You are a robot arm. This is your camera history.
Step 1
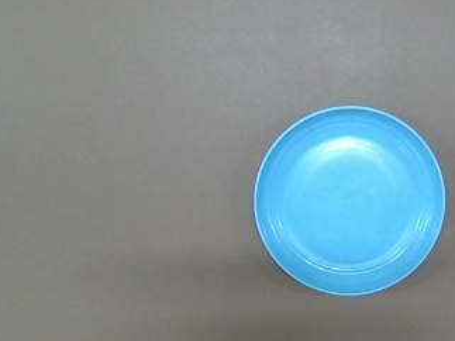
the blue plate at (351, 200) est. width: 7.8 inches
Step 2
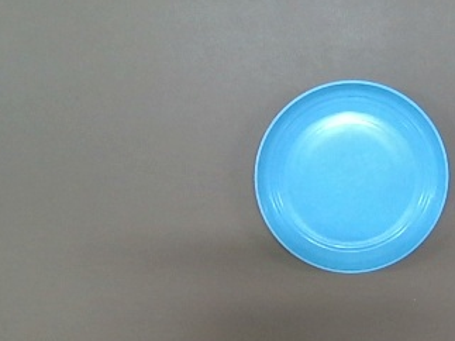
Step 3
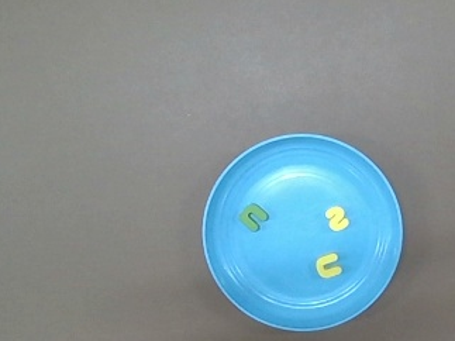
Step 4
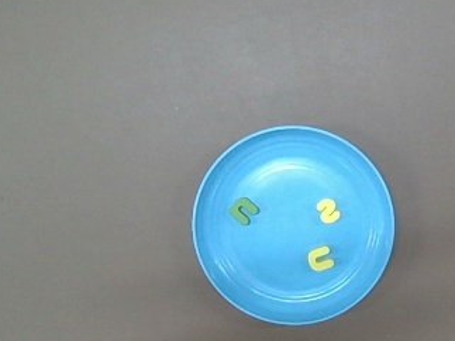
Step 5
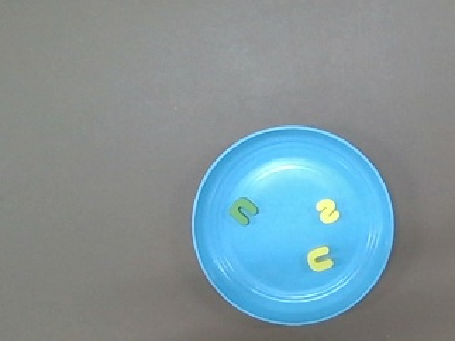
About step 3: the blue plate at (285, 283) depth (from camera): 22.2 inches
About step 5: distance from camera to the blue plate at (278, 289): 22.0 inches
